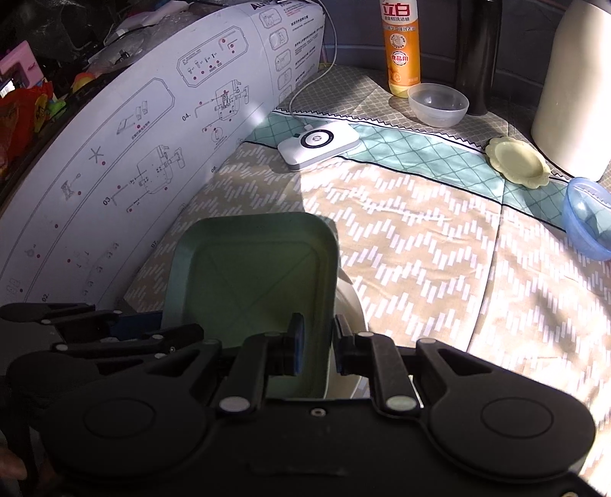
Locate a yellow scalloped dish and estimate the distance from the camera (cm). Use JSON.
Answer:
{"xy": [518, 161], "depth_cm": 29.6}

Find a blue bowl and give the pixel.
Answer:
(590, 218)

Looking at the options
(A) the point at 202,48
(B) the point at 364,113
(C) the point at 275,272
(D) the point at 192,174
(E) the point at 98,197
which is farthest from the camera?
(B) the point at 364,113

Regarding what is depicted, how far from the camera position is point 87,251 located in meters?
0.247

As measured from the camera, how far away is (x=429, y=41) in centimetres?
37.2

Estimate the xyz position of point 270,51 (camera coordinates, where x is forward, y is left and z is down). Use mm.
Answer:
(351, 70, -304)

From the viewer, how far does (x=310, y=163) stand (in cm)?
33.9

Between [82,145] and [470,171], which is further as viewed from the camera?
[470,171]

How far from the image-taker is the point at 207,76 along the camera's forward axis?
291mm

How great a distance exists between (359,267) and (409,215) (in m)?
0.078

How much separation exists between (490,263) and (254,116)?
1.277 ft

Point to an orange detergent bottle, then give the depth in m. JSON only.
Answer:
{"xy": [401, 46], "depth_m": 0.331}

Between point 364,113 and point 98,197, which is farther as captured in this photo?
point 364,113

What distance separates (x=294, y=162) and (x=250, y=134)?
134mm

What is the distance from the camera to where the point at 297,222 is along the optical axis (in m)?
0.179

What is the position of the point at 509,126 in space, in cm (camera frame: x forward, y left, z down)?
(33.8, -30.2, -19.6)

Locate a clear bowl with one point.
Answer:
(438, 103)

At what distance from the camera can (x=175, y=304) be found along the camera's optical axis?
7.29 inches

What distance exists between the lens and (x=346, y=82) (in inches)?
18.19

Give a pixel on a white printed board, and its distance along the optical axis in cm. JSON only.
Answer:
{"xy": [134, 153], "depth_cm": 25.8}

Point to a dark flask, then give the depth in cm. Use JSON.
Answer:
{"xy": [479, 57], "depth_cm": 28.8}

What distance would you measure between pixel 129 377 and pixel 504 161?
407mm

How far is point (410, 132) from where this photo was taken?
13.61 inches
